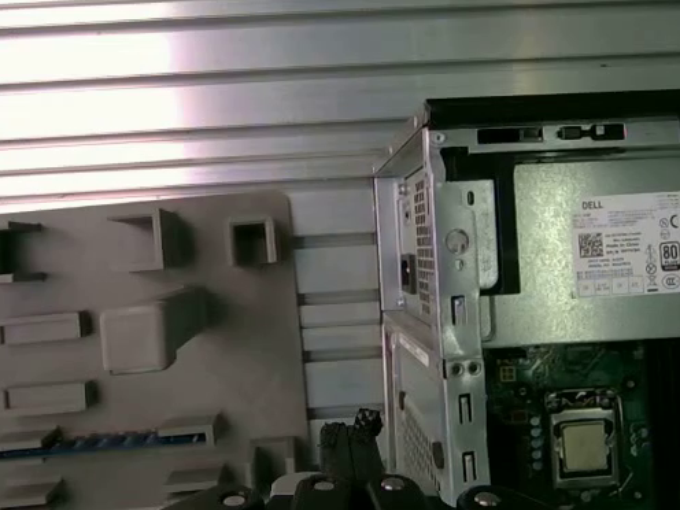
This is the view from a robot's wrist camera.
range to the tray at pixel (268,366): 37.3 centimeters.
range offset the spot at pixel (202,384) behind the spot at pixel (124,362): 14.0 centimeters.
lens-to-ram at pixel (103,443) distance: 35.1 centimeters.
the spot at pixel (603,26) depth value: 39.3 centimeters.
